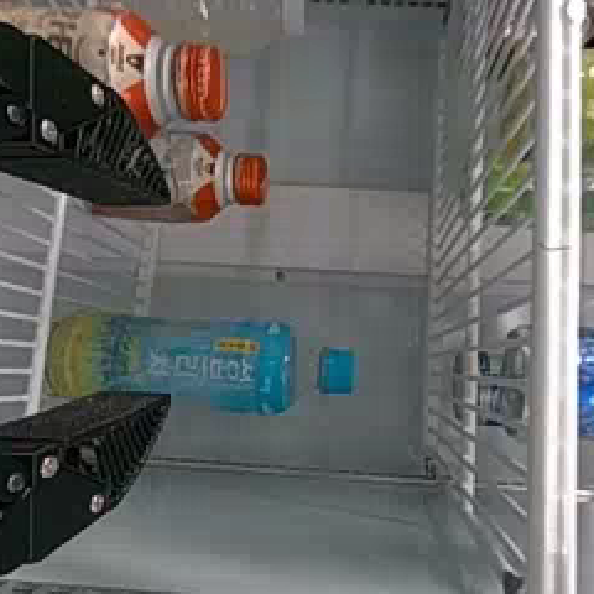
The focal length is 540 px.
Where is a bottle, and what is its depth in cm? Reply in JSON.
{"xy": [216, 179], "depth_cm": 37.3}
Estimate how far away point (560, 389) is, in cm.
17.6
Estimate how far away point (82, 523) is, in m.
0.14
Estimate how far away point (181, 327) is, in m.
0.36
